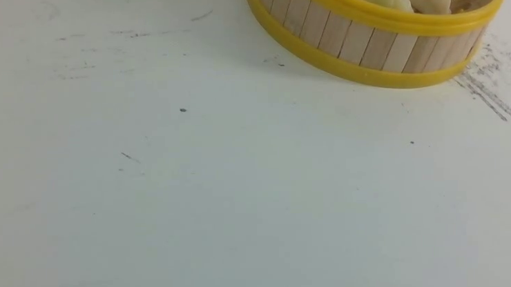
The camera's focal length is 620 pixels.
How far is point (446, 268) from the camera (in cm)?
40.9
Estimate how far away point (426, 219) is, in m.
0.433
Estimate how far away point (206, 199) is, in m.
0.401
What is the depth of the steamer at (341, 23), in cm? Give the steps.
Physical size ≈ 19.1 cm
Edges: (259, 23), (489, 23)
Size in pixels = 489 - 259 = 230 px
Depth = focal length · physical size / size in pixels = 620 · 19.1 / 230 = 51.5 cm
